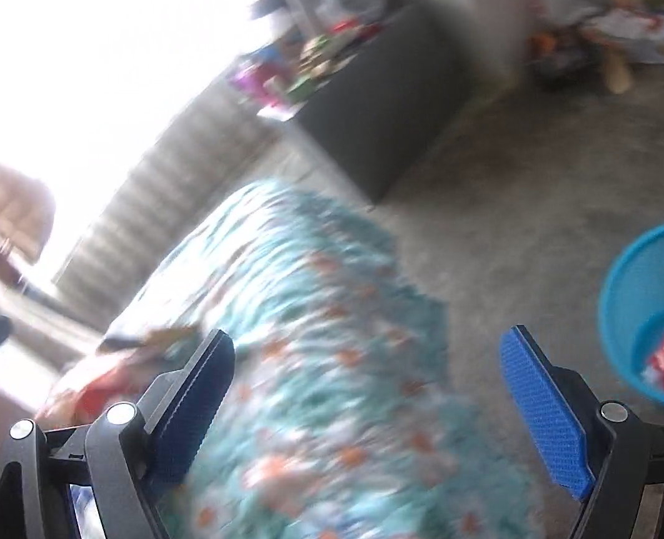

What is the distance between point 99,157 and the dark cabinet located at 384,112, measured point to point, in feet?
about 6.4 feet
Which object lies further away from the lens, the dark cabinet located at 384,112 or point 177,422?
the dark cabinet located at 384,112
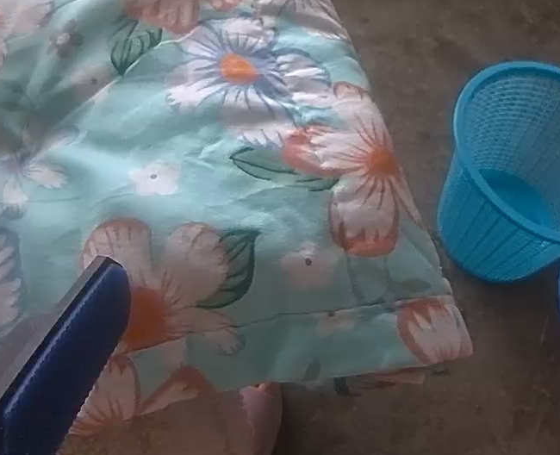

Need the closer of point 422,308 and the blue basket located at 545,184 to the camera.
point 422,308
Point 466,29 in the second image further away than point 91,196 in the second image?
yes
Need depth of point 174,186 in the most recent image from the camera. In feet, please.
about 0.7 feet
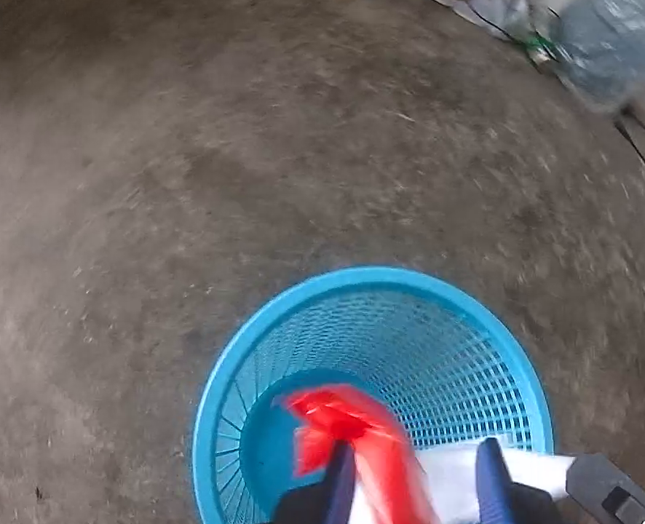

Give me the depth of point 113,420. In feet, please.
about 1.4 feet
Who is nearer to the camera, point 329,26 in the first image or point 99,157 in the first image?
point 329,26 in the first image
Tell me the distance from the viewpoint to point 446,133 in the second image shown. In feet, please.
about 2.7 feet
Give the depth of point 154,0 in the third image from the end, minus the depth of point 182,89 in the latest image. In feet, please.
3.6 feet
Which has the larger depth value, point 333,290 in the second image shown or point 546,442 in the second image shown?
point 546,442 in the second image shown
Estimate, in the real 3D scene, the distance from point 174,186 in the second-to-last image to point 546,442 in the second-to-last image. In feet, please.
about 2.1 feet
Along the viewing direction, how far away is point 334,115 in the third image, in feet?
about 2.2 feet
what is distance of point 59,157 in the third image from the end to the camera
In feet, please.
about 6.5 feet
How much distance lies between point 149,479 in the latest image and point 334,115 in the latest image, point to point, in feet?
about 1.8 feet
